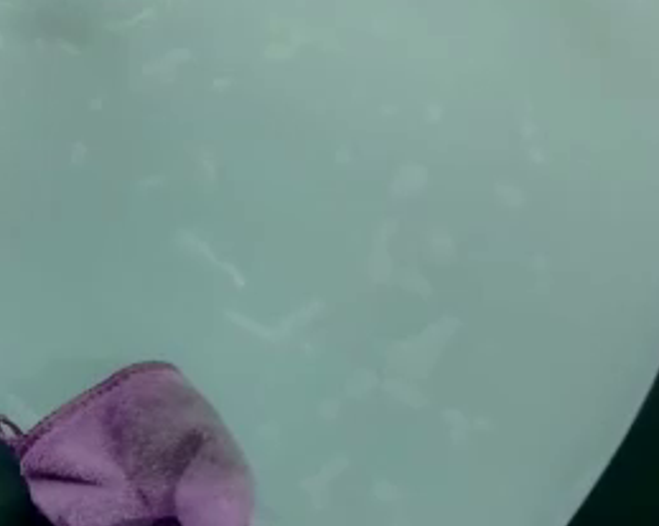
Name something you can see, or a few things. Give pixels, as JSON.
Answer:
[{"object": "cloth", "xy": [153, 471]}]

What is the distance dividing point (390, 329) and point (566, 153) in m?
0.097

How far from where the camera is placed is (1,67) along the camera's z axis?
0.356ft

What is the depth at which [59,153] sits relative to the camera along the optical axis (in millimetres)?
114

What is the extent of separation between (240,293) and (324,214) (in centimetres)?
3.8

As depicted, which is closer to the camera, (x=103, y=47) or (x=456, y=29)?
(x=103, y=47)

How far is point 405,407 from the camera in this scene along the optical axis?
13.8 cm

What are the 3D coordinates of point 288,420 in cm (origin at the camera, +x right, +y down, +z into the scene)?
(-1.3, 5.6, 13.0)

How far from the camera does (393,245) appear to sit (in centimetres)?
13.5

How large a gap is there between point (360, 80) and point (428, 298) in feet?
0.256

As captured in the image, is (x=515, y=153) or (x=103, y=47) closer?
(x=103, y=47)

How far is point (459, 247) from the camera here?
139 mm

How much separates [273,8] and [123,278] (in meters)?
0.108

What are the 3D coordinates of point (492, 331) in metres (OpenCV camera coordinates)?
(0.061, 0.024, 0.143)

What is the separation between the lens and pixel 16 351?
109 millimetres

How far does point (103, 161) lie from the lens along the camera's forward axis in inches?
4.60

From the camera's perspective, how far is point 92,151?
116 mm
